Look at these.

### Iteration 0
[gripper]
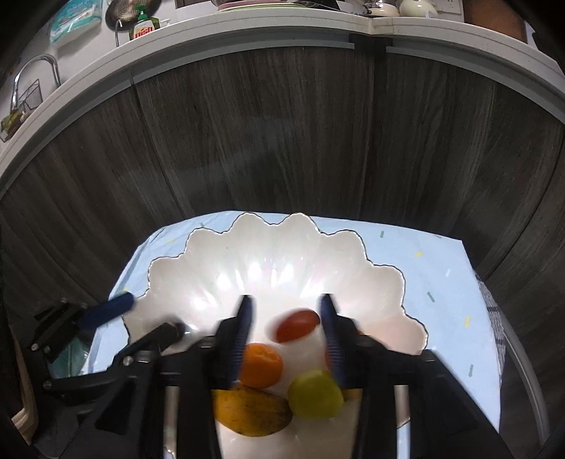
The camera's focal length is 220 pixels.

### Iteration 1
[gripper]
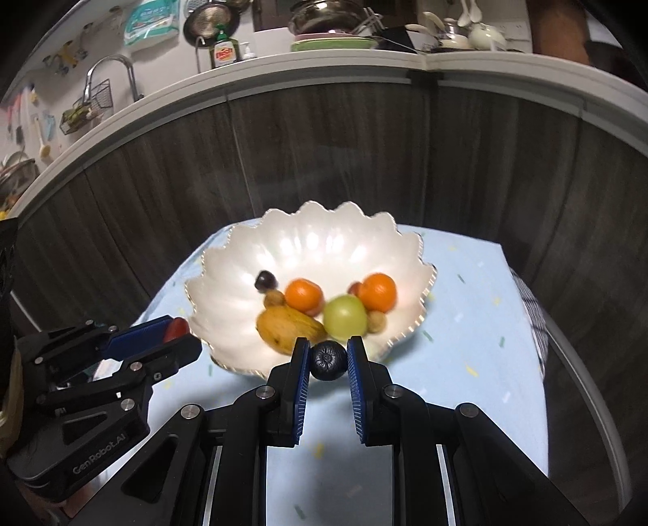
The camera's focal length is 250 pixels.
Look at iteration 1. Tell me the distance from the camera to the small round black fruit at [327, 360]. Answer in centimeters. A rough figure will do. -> 11cm.
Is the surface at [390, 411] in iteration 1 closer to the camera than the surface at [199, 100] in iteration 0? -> Yes.
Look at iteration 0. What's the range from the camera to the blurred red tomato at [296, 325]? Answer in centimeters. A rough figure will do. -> 12cm.
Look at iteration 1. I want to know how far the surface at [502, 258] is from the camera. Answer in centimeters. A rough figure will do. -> 33cm.
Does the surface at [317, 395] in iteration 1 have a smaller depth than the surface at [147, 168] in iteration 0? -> Yes.
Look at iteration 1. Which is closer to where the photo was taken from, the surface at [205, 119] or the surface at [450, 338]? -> The surface at [450, 338].
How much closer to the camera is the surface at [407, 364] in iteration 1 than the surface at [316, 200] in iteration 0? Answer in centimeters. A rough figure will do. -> 28cm.
